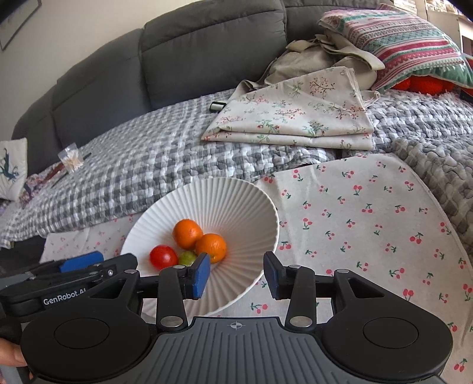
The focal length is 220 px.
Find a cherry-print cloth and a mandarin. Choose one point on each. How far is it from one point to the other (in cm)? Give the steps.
Cherry-print cloth: at (362, 214), depth ≈ 24.7 cm
Mandarin: at (186, 232), depth ≈ 27.1 cm
Difference in the image plane ≈ 22.3 cm
Depth difference = 27.1 - 24.7 = 2.4 cm
Straight-line distance = √(difference in the image plane² + depth difference²) = √(22.3² + 2.4²) = 22.4 cm
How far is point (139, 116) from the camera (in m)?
0.792
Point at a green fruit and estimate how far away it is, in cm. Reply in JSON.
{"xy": [188, 256], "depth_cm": 25.5}
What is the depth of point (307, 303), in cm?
6.6
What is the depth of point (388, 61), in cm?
31.8
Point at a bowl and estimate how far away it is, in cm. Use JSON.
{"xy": [232, 208], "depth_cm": 30.0}
